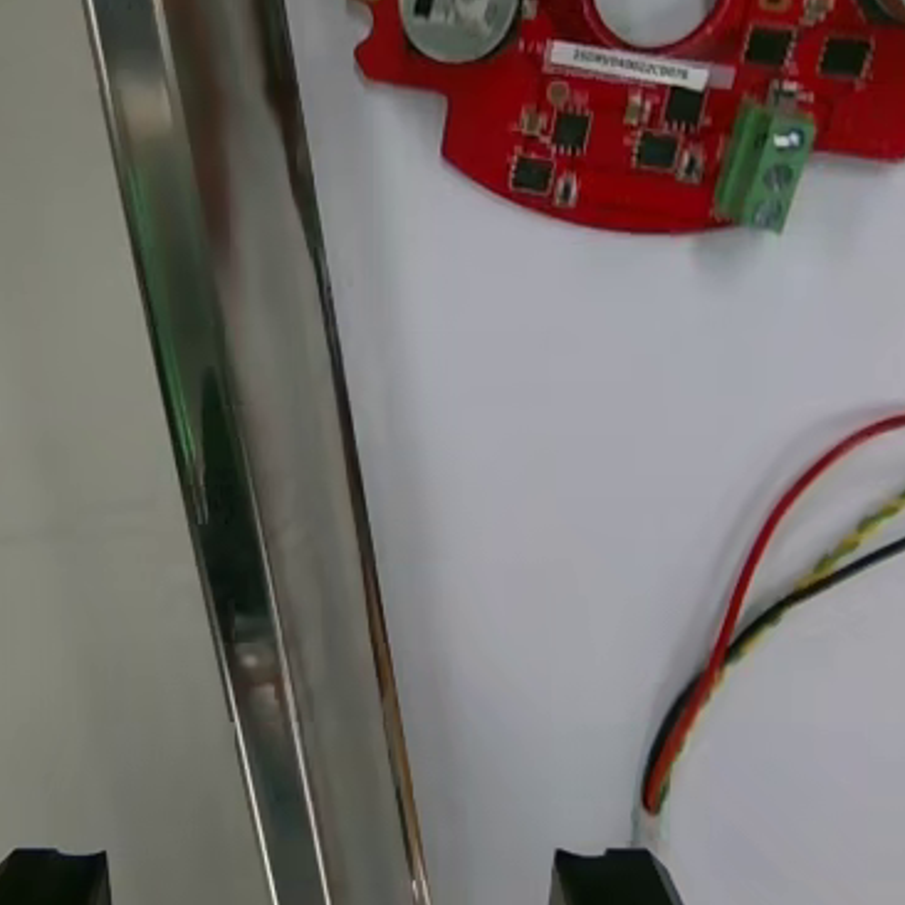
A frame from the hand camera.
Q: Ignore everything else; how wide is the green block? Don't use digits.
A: One centimetre.
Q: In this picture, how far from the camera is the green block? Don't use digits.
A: Fourteen centimetres.
